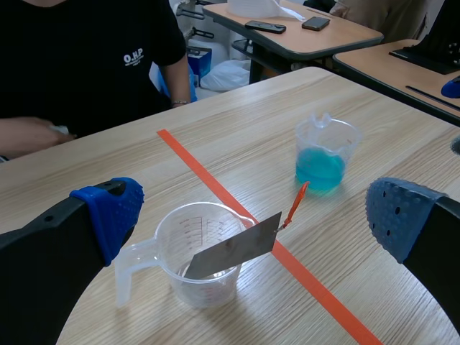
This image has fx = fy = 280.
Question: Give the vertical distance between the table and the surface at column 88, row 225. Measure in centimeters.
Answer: It's 25.2 centimeters up.

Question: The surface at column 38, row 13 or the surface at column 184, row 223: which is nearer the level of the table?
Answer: The surface at column 184, row 223 is lower.

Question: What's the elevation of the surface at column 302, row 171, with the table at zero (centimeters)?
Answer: It's 3.1 centimeters up.

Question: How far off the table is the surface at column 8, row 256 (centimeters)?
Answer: It's 26.5 centimeters up.

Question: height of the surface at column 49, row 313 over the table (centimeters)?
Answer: It's 24.5 centimeters up.

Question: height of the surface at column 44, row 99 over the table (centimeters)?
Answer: It's 5.5 centimeters up.

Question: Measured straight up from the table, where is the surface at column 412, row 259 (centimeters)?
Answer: It's 24.0 centimeters up.

